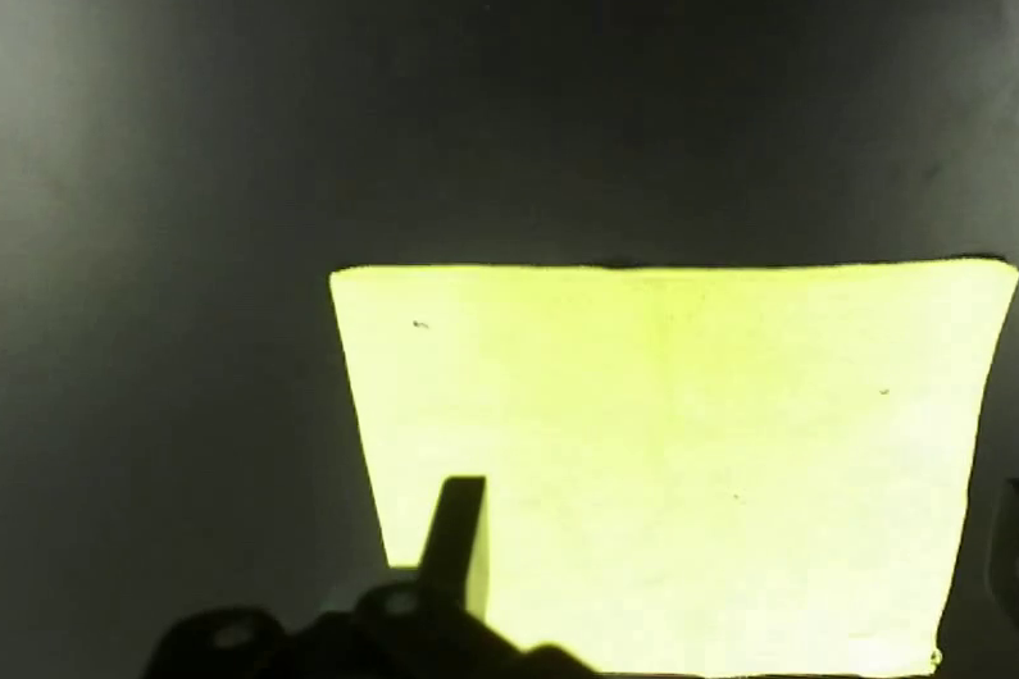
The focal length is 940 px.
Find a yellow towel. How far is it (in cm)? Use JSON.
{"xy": [712, 417], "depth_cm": 54.3}
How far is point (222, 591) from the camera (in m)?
0.633
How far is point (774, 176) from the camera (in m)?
0.466
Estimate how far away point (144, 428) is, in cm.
56.1
